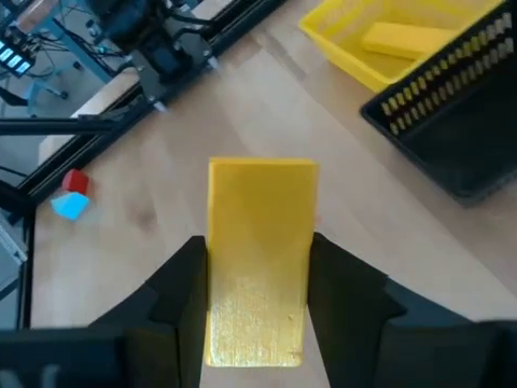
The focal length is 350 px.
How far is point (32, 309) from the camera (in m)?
0.476
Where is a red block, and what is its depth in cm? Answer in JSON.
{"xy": [77, 181], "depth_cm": 53.7}
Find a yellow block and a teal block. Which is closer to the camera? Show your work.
Yellow block: at (263, 189), depth ≈ 9.0 cm
Teal block: at (69, 205), depth ≈ 51.7 cm
Comparison: 9.0 < 51.7
Closer to the camera: yellow block
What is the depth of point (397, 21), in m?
0.373
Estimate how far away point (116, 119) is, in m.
0.561
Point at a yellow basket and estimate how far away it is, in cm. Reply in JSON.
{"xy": [337, 23], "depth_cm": 38.3}
